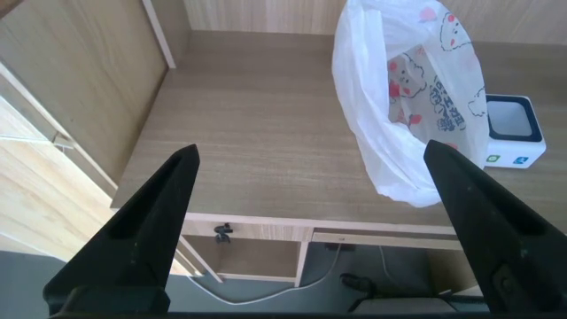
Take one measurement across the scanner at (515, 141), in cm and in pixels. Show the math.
Physical size ≈ 11.5 cm
Edge pixels: (515, 167), (517, 96)
Size in pixels = √((517 − 515)² + (167 − 96)²) = 71 px
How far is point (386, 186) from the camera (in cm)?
40.6
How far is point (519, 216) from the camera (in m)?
0.085
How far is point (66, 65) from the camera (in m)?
0.359
